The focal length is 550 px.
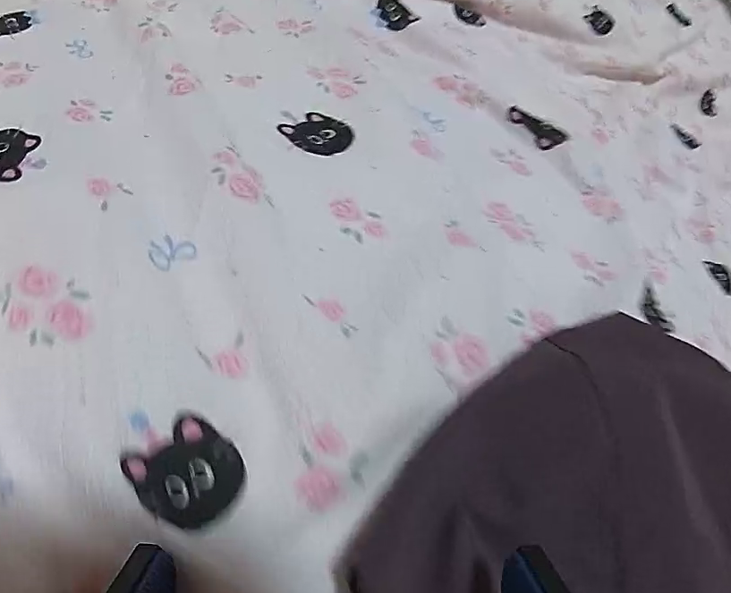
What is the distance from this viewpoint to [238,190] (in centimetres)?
18.4

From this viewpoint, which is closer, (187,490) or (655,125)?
(187,490)

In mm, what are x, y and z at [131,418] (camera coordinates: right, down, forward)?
(-58, 28, 124)

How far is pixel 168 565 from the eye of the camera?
101 millimetres

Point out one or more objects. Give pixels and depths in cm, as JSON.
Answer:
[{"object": "dark purple garment", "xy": [608, 523], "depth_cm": 12.4}, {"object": "pink bedsheet", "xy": [170, 184], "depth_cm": 17.4}]

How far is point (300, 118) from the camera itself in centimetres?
22.4

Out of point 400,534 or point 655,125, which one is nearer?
point 400,534

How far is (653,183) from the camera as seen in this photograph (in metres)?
0.342

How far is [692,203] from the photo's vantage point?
0.369 m

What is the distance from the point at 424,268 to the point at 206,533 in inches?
4.61

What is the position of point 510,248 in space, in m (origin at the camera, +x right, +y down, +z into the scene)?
(0.059, -0.021, 0.221)

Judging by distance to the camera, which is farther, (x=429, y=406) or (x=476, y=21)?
(x=476, y=21)

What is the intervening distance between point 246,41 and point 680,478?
0.852 feet

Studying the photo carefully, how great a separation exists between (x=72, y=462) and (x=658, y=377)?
16.4 centimetres

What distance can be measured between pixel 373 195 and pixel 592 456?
12.4cm

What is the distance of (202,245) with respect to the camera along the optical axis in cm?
16.4

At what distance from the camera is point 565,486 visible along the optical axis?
0.417 feet

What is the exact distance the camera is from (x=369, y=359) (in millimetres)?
162
